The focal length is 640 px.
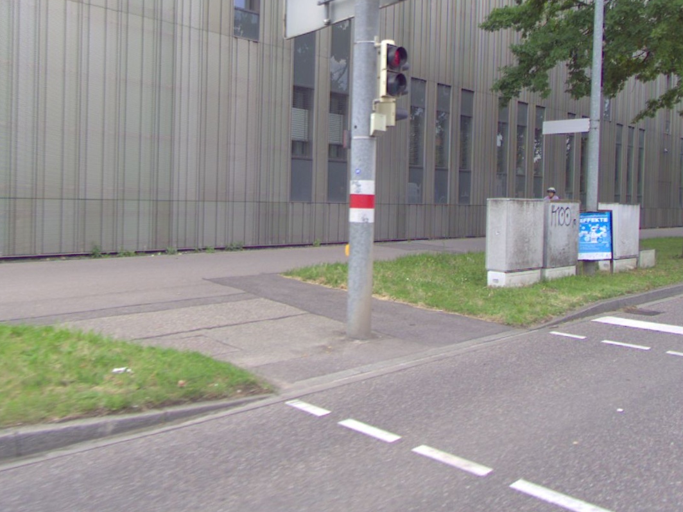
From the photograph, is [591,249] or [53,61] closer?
[53,61]

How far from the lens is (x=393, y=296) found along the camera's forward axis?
31.3ft

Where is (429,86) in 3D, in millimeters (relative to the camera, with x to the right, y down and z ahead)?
(2686, -4999, 19542)

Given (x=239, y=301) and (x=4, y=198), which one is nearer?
(x=239, y=301)

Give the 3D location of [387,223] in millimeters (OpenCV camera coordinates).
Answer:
(1302, -919, 18638)

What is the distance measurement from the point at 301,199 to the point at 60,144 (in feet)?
20.8

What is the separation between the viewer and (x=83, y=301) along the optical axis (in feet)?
26.6

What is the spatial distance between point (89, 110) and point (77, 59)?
3.14 feet

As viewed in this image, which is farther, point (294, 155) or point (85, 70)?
point (294, 155)

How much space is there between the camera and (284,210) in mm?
15750

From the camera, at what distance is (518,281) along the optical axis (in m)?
10.4

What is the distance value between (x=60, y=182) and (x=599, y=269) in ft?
33.7

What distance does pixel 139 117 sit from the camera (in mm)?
12787

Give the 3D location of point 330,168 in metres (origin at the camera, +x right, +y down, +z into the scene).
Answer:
(-0.29, -2.22, 16.71)

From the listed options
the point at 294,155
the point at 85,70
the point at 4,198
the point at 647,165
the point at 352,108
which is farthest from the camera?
the point at 647,165

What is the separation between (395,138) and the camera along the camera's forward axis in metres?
18.6

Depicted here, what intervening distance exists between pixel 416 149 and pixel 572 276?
9234 millimetres

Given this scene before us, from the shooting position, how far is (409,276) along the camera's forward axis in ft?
35.0

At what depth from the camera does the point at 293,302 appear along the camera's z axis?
8.84m

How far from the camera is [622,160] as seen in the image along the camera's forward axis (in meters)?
30.1

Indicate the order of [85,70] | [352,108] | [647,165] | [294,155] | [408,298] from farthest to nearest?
[647,165] → [352,108] → [294,155] → [85,70] → [408,298]

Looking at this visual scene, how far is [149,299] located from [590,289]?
6.51m

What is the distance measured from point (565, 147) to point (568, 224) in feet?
51.7
